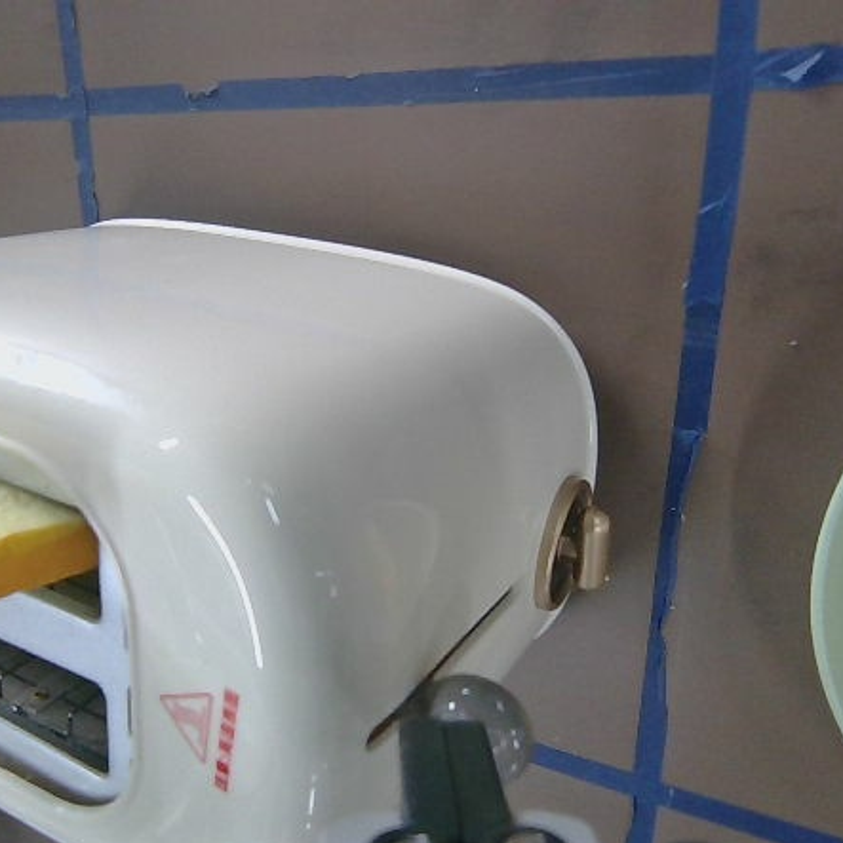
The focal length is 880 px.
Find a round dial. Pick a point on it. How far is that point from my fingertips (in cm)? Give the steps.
Where the fingertips would meet: at (443, 781), depth ≈ 16.0 cm
Round dial: at (577, 545), depth ≈ 25.0 cm
Ahead = object depth − fingertip depth = 25.0 − 16.0 = 9.0 cm
Right of the fingertips ≈ 4.4 cm
Down from the fingertips ≈ -3.3 cm
Total distance = √(ahead² + right² + down²) = √(9.0² + 4.4² + (-3.3)²) = 10.5 cm
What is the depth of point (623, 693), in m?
0.312
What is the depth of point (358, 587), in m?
0.166
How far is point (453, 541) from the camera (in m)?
0.194
